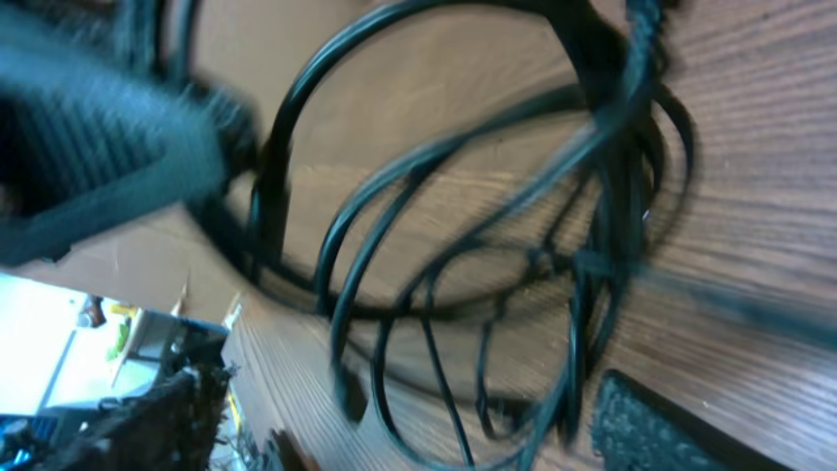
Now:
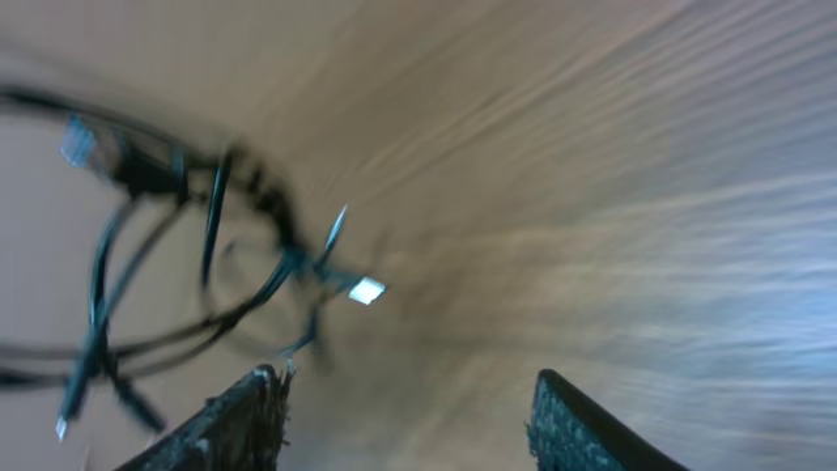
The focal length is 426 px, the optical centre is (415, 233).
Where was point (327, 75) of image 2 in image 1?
out of view
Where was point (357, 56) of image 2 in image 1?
out of view
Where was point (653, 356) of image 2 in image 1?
out of view
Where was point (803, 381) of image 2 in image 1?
out of view
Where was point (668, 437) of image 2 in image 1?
out of view
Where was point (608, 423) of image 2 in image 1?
on the gripper
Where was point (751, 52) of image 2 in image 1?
out of view
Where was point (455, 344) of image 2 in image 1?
[675, 319]
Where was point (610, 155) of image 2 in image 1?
out of view
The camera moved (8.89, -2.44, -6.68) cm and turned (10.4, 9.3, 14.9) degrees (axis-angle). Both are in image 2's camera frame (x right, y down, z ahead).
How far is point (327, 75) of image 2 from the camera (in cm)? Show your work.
Match in image 1: out of view, so can't triangulate
Depth ~ 63.0 cm
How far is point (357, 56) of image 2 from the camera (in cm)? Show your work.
Match in image 1: out of view, so can't triangulate
Depth ~ 56.6 cm
